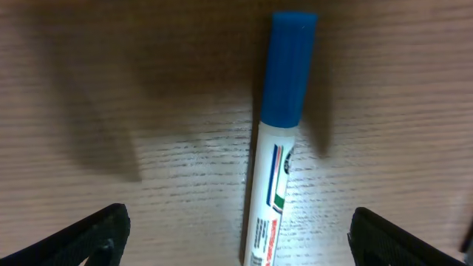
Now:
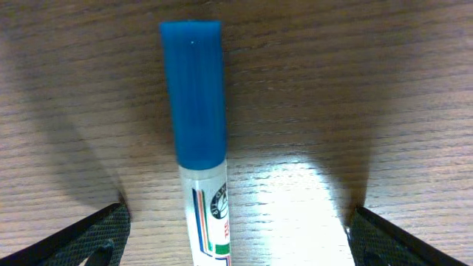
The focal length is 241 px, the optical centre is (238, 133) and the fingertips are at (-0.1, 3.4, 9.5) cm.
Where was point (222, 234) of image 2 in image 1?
[284, 189]
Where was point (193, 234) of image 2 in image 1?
[264, 188]
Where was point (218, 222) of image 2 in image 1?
[285, 177]
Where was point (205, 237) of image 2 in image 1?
[274, 190]
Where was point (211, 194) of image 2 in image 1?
[286, 151]
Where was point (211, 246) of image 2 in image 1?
[276, 199]
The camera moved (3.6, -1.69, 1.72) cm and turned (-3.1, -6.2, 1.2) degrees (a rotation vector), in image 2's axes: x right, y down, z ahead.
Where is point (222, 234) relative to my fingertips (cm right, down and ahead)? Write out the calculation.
Same point in image 1: (284, 189)
Lens distortion: small
With the camera's turn undone = (284, 189) rotated by (3.1, 6.2, -1.2) degrees = (312, 175)
Parallax in x = 312 - 222 = 90 px
Pixels from centre = 312 - 238 = 74 px
Depth = (focal length * move right - pixels from centre * move ahead) / parallax = (241 * 3.6 - 74 * 1.72) / 90 = (867.6 - 127.28) / 90 = 740.32 / 90 = 8.2 cm
Right of the camera = (x - centre x) * depth / focal length = (222 - 238) * 8.2 / 241 = -0.5 cm
Down from the camera = (y - centre y) * depth / focal length = (234 - 133) * 8.2 / 241 = 3.4 cm
From the fingertips = (right, down, depth) - fingertips = (-0.5, 3.4, 8.2) - (-0.1, 3.4, 9.5) = (-0.4, 0.0, -1.3) cm
Would closing now pinch that exact spot? yes
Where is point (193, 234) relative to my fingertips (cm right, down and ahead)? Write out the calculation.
Same point in image 1: (264, 188)
Lens distortion: small
With the camera's turn undone = (264, 188) rotated by (3.1, 6.2, -1.2) degrees = (291, 174)
Parallax in x = 291 - 193 = 98 px
Pixels from centre = 291 - 238 = 53 px
Depth = (focal length * move right - pixels from centre * move ahead) / parallax = (241 * 3.6 - 53 * 1.72) / 98 = (867.6 - 91.16) / 98 = 776.44 / 98 = 7.9 cm
Right of the camera = (x - centre x) * depth / focal length = (193 - 238) * 7.9 / 241 = -1.5 cm
Down from the camera = (y - centre y) * depth / focal length = (234 - 133) * 7.9 / 241 = 3.3 cm
From the fingertips = (right, down, depth) - fingertips = (-1.5, 3.3, 7.9) - (-0.1, 3.4, 9.5) = (-1.4, -0.1, -1.6) cm
Would closing now pinch that exact spot? yes
